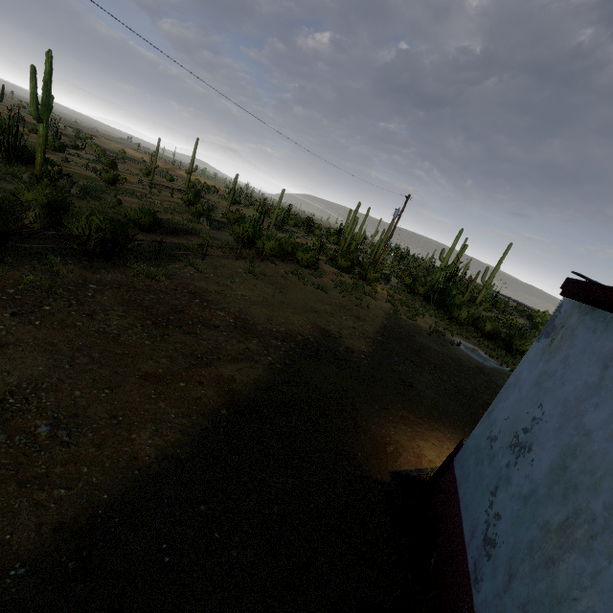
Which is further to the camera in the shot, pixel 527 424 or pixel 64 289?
pixel 64 289

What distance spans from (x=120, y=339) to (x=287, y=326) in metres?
5.36

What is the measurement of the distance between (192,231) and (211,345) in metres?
15.9

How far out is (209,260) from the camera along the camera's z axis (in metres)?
15.3

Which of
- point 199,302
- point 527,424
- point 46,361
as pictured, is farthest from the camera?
point 199,302

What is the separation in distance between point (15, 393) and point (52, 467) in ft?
4.96

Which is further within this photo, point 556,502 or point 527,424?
point 527,424

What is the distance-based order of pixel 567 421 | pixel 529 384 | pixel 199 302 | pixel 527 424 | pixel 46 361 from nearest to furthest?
pixel 567 421
pixel 527 424
pixel 529 384
pixel 46 361
pixel 199 302

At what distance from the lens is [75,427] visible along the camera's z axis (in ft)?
13.9

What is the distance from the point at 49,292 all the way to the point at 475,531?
9.68m

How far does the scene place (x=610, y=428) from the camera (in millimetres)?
2609

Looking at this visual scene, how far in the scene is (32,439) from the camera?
390 cm

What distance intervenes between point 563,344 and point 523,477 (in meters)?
1.70

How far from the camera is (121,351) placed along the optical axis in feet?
20.4

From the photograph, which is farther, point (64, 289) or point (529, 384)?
point (64, 289)

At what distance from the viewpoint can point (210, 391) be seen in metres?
5.97

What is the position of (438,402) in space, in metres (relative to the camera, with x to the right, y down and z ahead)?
(4.11, 3.01, 9.57)

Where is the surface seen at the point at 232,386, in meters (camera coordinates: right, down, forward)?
(-1.54, 1.65, 6.34)

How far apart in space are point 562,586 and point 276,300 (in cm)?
1183

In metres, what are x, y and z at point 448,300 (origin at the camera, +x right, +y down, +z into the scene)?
(13.16, -0.58, 28.36)

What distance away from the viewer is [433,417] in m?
8.52

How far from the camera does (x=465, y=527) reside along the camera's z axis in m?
3.98

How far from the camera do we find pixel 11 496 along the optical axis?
10.9ft
